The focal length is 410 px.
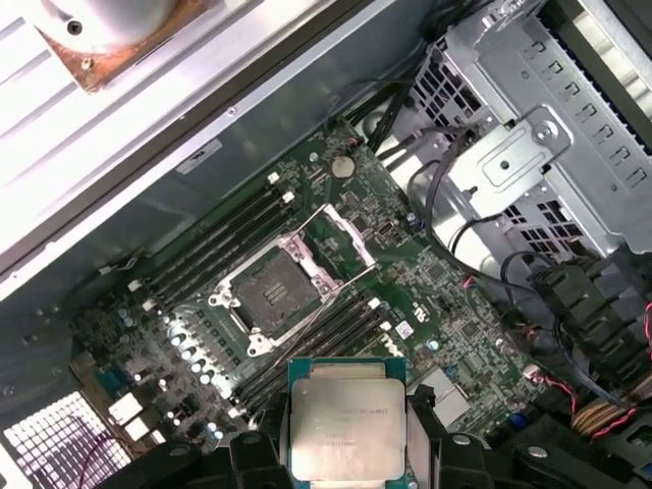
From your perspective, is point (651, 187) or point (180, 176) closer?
point (180, 176)

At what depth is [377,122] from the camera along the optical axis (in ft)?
1.224

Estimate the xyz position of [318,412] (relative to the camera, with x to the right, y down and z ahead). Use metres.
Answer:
(-0.002, 0.060, 0.150)

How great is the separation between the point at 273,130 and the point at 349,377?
190 millimetres

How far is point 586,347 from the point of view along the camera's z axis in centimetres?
29.8

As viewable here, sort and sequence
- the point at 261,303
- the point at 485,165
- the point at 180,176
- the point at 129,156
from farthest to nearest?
the point at 261,303, the point at 485,165, the point at 180,176, the point at 129,156

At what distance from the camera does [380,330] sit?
0.340 meters

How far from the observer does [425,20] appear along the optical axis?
0.297 m

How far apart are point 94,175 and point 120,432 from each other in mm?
227

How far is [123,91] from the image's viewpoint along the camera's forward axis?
1.232 feet

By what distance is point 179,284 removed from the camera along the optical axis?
35.0cm

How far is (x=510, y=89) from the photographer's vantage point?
28.0 centimetres

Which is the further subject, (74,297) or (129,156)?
(74,297)

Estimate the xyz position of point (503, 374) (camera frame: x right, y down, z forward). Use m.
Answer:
(0.158, 0.110, 0.355)

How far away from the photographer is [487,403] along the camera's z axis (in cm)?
35.3

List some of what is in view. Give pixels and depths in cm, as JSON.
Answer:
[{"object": "socket", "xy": [274, 294], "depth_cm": 35.1}]

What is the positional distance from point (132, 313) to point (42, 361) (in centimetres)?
8.7

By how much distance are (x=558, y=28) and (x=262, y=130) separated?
0.221m
